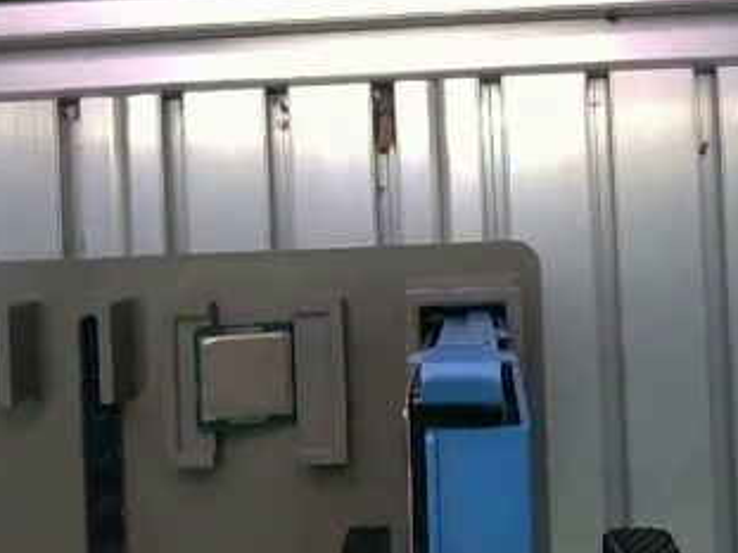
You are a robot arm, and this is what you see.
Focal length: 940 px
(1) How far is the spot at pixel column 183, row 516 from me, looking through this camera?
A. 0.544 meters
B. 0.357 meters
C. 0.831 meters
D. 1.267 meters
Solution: B
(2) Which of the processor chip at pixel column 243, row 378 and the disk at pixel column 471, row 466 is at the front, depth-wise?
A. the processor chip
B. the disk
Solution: B
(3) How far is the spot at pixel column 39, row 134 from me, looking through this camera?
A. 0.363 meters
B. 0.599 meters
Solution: A
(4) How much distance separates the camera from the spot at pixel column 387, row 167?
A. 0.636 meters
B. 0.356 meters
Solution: B
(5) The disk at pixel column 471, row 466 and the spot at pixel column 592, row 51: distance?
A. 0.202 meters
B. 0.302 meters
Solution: A
